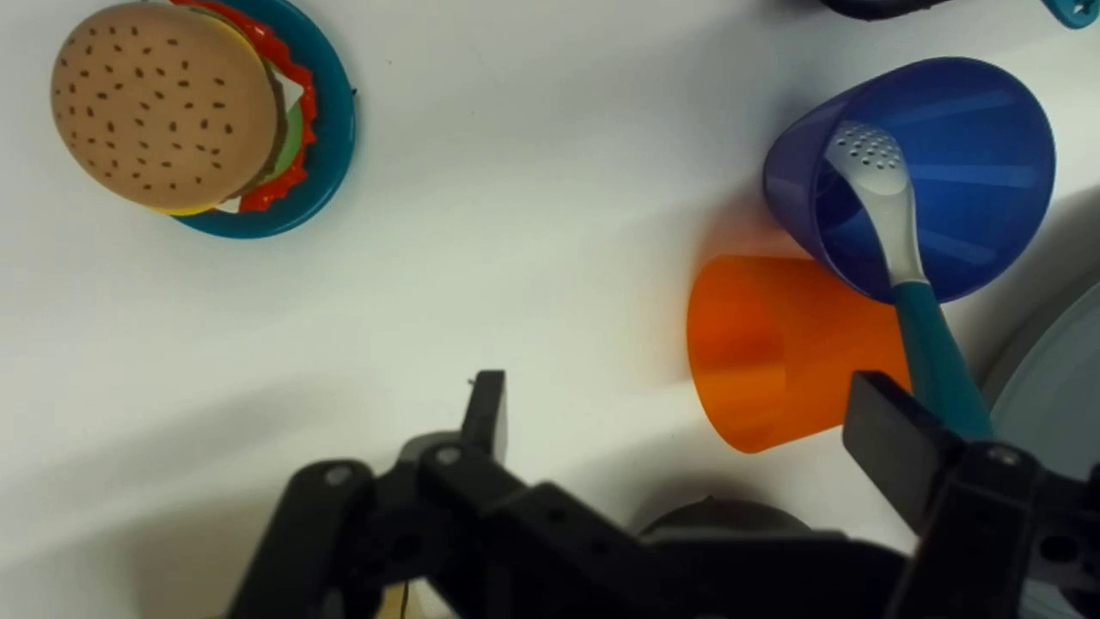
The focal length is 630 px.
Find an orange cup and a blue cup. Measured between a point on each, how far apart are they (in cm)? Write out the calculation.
Orange cup: pixel (790, 343), depth ≈ 22.0 cm
Blue cup: pixel (988, 171), depth ≈ 21.8 cm
Difference across the image ≈ 9.0 cm
Depth difference = 22.0 - 21.8 = 0.2 cm
Straight-line distance = √(difference across the image² + depth difference²) = √(9.0² + 0.2²) = 9.0 cm
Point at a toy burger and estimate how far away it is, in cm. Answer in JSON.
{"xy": [168, 112], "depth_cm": 19.4}
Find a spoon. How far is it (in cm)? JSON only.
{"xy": [898, 233], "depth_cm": 21.5}
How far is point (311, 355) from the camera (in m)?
0.29
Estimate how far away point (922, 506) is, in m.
0.13
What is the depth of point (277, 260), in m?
0.27
